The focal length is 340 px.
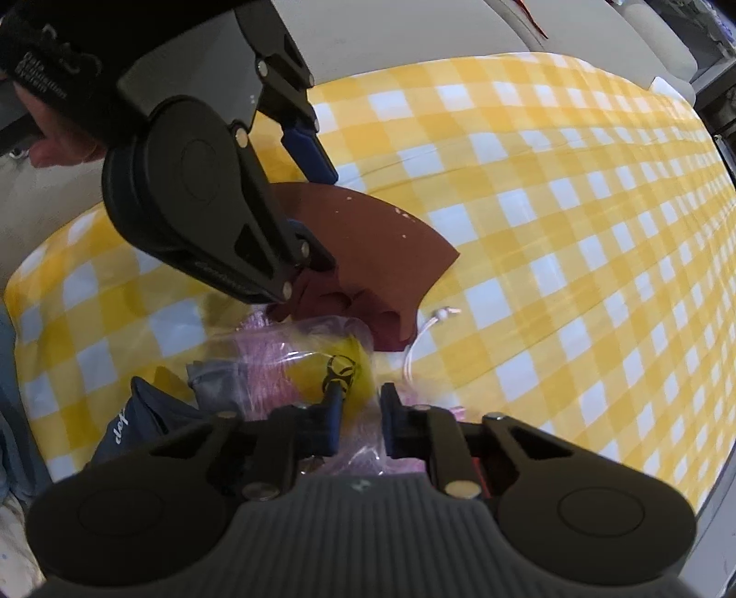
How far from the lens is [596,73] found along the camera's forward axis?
0.964 ft

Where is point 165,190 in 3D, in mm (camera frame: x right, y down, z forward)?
(-43, -26, 63)

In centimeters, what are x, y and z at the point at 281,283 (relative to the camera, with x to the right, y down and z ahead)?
(-2.9, -1.0, 12.2)

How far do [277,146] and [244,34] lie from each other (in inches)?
4.52

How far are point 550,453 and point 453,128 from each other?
0.785ft

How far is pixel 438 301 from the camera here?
207 millimetres

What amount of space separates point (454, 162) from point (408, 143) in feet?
0.116

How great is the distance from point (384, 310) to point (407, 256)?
0.037 m

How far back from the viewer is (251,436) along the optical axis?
0.093m

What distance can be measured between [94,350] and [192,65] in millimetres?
178

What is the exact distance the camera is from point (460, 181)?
0.739 ft

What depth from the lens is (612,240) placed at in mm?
245

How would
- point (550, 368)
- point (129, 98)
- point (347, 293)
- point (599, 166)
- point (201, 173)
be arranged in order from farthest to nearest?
point (599, 166) > point (550, 368) > point (347, 293) > point (201, 173) > point (129, 98)

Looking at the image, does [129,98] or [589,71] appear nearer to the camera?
[129,98]

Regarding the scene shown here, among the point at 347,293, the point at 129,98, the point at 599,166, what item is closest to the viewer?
the point at 129,98

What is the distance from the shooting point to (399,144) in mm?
222

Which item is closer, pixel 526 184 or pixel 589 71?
pixel 526 184

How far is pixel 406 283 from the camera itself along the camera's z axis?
0.200m

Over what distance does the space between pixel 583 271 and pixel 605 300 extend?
0.106 feet

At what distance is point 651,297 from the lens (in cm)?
24.3

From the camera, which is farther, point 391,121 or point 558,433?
point 391,121

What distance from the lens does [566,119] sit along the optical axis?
0.265 m

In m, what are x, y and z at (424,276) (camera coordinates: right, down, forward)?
(0.037, -0.021, 0.203)
